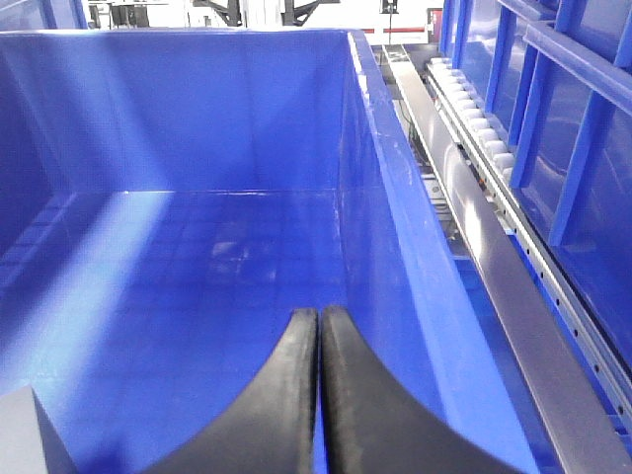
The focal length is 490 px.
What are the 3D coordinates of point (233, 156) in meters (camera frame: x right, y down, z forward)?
(-0.086, -0.069, 0.516)

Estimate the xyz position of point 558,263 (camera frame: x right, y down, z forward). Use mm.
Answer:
(215, 36, 435)

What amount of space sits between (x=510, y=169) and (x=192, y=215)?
365 millimetres

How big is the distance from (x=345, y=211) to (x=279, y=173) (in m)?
0.129

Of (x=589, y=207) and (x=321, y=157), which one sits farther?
(x=321, y=157)

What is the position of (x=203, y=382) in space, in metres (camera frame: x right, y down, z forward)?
(-0.074, 0.107, 0.328)

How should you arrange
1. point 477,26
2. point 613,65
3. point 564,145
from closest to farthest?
point 613,65, point 564,145, point 477,26

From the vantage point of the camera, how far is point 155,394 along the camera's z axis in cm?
32.1

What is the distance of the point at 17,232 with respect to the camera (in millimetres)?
468

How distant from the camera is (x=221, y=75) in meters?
0.469

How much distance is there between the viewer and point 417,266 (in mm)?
171

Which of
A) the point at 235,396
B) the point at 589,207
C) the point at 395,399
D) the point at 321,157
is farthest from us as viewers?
the point at 321,157

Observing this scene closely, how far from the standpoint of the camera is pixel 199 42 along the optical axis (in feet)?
1.484

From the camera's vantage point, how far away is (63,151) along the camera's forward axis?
0.513 meters

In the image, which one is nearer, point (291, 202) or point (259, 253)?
point (259, 253)

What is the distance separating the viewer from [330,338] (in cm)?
9.9

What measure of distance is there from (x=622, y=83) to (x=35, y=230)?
19.96 inches

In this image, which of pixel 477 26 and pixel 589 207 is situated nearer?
pixel 589 207

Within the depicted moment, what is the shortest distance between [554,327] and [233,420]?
31.8 cm

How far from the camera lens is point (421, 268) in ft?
0.557

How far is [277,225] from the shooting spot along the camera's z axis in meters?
0.484

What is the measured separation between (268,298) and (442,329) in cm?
26.5

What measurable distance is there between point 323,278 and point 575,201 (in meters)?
0.221
